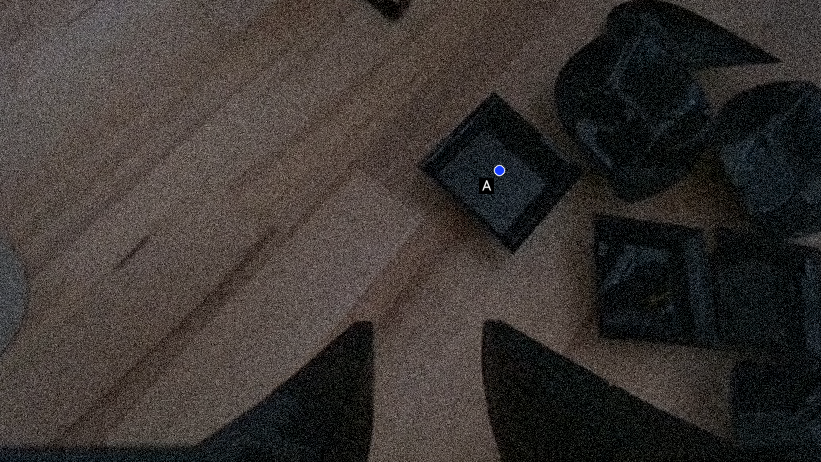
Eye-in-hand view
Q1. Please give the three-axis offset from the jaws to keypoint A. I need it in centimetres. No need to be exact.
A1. 5 to the right / 1 up / 16 forward

